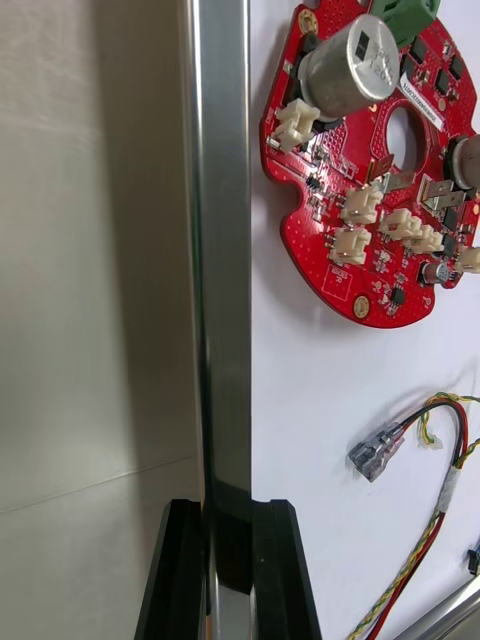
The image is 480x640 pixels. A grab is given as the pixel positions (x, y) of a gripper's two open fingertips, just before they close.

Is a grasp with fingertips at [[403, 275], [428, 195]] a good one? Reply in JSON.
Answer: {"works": true}

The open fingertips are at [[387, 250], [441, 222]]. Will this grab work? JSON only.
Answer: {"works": false, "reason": "slips"}

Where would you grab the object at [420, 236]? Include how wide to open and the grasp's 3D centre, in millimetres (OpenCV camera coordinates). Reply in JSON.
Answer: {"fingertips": [[400, 276], [429, 198]], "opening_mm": 30, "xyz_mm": [63, -28, 135]}

